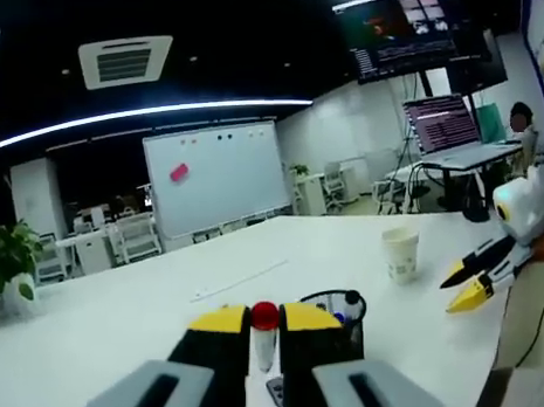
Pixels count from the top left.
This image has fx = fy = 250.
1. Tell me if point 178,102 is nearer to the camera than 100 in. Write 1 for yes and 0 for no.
0
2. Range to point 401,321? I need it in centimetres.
30.4 cm
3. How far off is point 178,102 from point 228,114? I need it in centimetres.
157.3 cm
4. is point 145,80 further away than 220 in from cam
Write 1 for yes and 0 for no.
0
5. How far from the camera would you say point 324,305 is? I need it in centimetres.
28.5 cm
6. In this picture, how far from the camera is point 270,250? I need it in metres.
0.828 m
